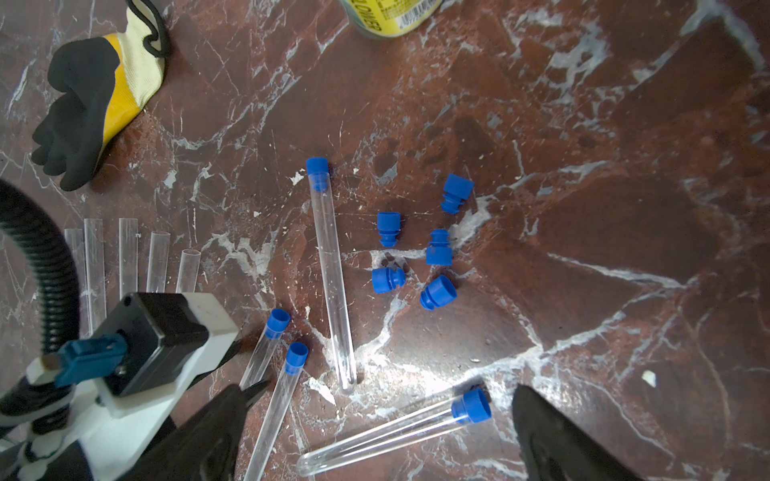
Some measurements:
Is the blue stopper at (439, 293) right of the gripper or left of it? Should be right.
Is the test tube at (450, 415) right of the gripper or left of it? Should be right.
Does the TCP fall short of the blue stopper at (439, 293) after 40 mm along its heading? yes
How far is the test tube at (450, 415) from the tool's pointing line, up or down, in the wrist camera image? No need to be exact. Moving 85 mm down aligns it.
